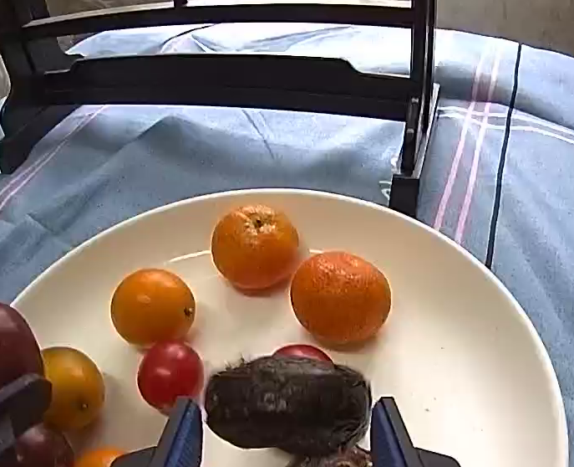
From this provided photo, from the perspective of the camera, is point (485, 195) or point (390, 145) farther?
point (390, 145)

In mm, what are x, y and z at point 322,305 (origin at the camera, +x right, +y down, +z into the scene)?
(15, 30, 216)

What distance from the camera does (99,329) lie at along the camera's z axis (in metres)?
0.246

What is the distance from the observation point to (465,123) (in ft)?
1.250

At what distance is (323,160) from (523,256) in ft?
0.503

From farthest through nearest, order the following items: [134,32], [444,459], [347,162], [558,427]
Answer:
[134,32], [347,162], [558,427], [444,459]

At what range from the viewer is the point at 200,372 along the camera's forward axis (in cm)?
20.7

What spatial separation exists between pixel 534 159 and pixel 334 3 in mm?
176

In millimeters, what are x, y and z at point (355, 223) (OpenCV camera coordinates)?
(35, -5, 259)

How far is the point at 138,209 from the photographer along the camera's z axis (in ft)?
1.109

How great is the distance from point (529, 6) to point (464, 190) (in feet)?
2.425

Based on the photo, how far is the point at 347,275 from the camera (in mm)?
217

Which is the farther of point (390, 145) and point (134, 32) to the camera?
point (134, 32)

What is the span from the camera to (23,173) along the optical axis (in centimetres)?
39.1

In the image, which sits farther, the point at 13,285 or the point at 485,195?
the point at 485,195

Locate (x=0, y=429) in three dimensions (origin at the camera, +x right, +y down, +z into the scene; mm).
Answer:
(-77, 51, 115)

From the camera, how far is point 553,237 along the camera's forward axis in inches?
10.96

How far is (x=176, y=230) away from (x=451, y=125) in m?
0.230

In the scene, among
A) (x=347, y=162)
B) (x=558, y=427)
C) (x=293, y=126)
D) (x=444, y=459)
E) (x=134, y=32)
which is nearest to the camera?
(x=444, y=459)

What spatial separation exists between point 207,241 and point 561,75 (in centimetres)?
37.8

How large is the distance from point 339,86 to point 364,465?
9.98 inches

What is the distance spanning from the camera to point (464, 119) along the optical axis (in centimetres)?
38.5

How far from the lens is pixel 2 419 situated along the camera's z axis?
0.387 feet
